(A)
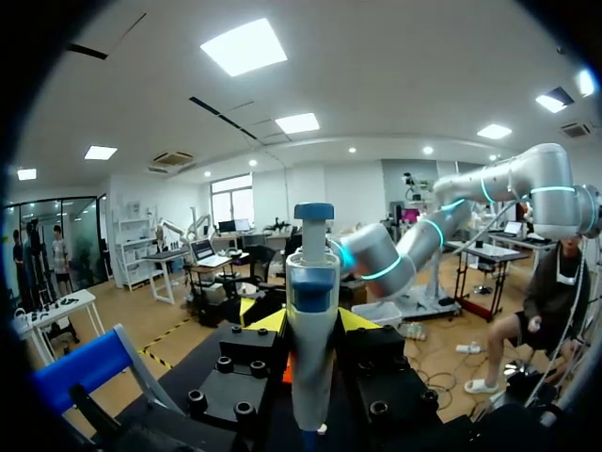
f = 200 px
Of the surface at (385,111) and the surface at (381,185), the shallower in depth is the surface at (385,111).
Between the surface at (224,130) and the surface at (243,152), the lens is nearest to the surface at (224,130).
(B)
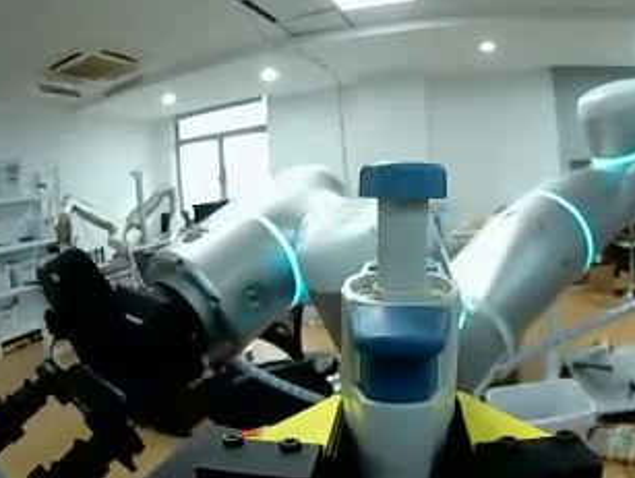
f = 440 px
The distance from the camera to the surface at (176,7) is 2.79 m.
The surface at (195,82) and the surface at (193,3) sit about 1.82 m from each other.
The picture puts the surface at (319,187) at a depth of 0.38 m.
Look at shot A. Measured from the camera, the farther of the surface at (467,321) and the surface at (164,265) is the surface at (164,265).
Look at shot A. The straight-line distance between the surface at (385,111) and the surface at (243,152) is 2.83 m.
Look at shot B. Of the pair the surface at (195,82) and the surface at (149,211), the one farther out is the surface at (195,82).
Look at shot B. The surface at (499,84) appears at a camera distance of 4.71 m.
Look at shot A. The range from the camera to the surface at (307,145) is 3.69 m.
